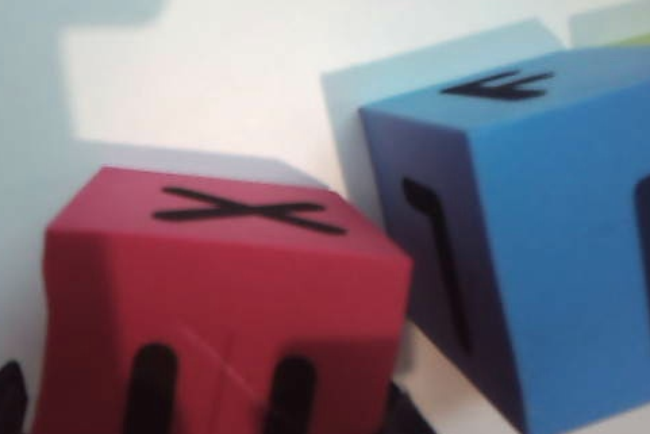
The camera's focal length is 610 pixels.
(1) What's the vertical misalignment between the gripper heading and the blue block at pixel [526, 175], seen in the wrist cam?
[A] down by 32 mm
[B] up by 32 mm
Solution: B
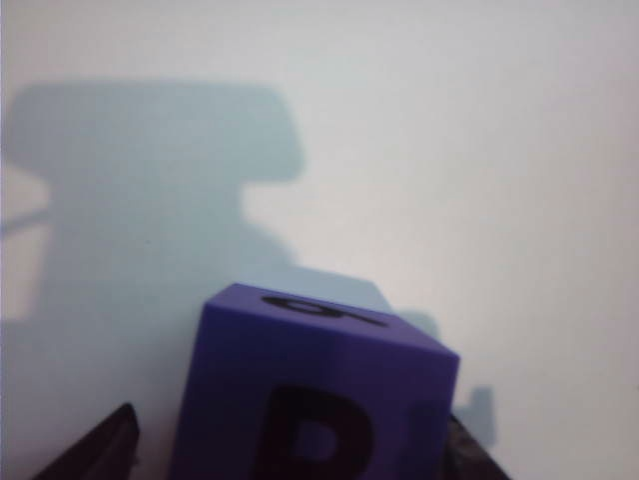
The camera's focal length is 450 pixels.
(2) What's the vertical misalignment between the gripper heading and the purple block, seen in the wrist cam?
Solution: up by 16 mm
